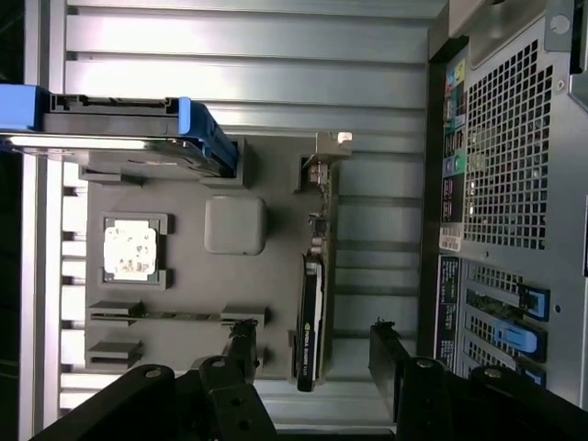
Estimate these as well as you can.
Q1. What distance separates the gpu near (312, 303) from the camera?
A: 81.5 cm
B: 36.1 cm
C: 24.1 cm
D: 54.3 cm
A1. C

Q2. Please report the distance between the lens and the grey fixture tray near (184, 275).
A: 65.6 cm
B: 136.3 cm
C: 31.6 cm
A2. C

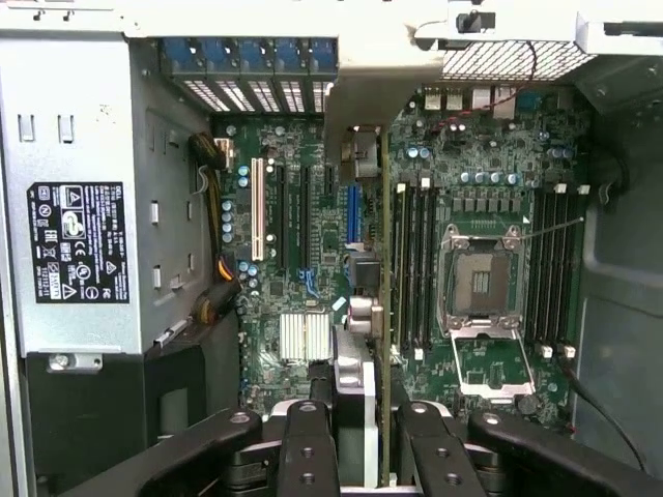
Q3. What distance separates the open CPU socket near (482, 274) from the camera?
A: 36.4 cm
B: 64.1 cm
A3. A

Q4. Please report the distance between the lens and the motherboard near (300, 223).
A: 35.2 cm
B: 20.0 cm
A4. A

